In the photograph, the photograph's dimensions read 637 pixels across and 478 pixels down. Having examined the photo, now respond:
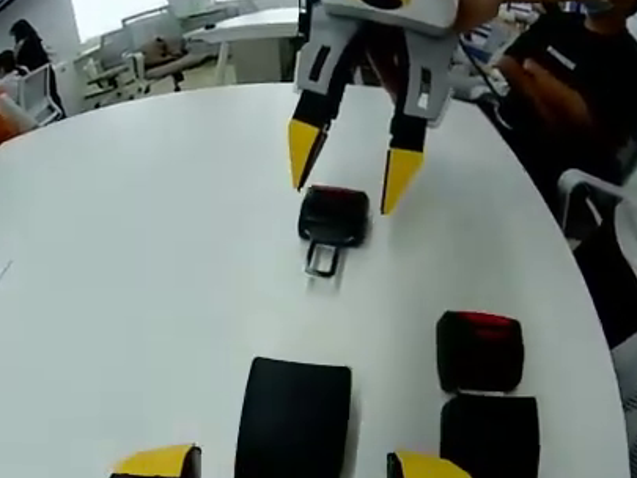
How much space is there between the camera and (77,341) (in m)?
0.176

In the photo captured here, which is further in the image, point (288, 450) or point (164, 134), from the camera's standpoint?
point (164, 134)

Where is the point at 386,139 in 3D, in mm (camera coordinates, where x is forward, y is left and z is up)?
(381, -81, 120)

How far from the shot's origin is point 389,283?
0.222 meters

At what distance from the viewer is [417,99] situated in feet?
0.636

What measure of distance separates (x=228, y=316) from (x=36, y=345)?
0.153 meters

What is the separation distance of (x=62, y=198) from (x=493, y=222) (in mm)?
453

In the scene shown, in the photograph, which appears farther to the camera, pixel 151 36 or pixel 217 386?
pixel 151 36

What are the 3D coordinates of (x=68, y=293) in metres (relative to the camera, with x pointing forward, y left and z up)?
(0.206, 0.195, -0.035)

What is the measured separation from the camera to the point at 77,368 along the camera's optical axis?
0.162m

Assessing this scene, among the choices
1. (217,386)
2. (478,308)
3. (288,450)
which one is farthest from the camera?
(478,308)

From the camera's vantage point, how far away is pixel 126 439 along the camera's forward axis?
135 mm

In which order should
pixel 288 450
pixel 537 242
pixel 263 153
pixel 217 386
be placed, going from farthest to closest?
pixel 263 153 → pixel 537 242 → pixel 217 386 → pixel 288 450

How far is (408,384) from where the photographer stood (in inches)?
6.69

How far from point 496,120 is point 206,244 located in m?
1.084

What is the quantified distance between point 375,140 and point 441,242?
171 mm

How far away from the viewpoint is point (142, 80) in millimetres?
1949

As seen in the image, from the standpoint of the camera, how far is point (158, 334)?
0.610 ft

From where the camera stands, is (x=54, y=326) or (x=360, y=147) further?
(x=360, y=147)

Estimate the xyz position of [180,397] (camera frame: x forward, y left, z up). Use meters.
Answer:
(0.158, 0.076, -0.086)

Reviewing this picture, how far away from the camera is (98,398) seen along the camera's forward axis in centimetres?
15.0

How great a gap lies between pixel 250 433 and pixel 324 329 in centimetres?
8.3

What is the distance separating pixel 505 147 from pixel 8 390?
599 millimetres
